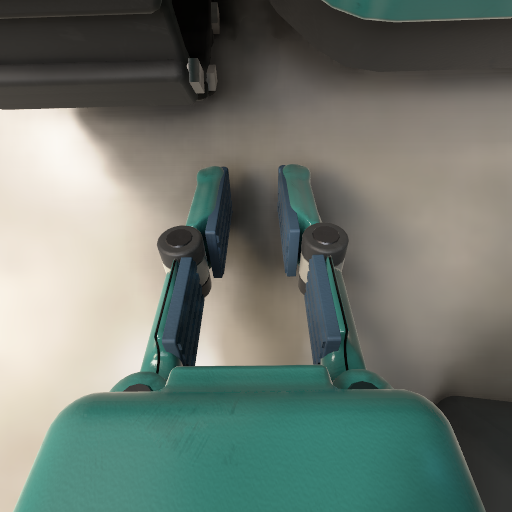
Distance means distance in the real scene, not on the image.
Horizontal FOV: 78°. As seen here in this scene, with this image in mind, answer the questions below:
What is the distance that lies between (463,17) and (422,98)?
90 mm

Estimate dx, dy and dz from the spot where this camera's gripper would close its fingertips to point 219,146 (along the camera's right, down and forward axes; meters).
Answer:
(-0.017, -0.033, 0.020)

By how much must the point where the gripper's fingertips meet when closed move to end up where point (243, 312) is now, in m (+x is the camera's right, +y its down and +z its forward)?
(-0.005, 0.048, 0.018)

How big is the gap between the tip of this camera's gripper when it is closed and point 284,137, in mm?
45

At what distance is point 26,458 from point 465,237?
23.9 centimetres

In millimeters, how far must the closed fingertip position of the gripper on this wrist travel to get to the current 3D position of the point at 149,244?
57

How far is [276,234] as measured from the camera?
0.504 ft

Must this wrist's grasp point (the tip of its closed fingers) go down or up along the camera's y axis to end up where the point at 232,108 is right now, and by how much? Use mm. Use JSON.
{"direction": "up", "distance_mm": 52}

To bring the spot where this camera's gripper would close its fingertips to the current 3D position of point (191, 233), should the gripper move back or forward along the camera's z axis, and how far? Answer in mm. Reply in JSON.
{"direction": "back", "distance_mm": 30}

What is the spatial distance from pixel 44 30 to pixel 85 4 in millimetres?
21

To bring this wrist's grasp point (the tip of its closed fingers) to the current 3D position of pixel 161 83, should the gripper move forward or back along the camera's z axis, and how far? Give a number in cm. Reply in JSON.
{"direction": "back", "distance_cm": 4.0}

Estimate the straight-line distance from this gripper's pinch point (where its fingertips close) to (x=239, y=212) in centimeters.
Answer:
2.1

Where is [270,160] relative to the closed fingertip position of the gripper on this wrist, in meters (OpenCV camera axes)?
(0.008, -0.026, 0.019)

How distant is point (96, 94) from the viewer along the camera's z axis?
0.338 ft

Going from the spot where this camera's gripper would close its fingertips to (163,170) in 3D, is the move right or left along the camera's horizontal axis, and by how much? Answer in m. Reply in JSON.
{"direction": "left", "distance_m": 0.045}

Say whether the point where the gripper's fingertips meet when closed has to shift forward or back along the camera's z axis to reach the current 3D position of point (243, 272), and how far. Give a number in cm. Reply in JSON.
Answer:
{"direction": "forward", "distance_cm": 1.9}

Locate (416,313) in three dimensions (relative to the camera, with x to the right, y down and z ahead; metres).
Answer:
(0.077, 0.028, 0.152)

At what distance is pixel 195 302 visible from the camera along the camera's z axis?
0.323 ft

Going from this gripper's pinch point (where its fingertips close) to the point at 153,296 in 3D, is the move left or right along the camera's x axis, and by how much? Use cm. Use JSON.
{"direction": "left", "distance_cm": 4.9}

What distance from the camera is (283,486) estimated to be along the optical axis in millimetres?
45
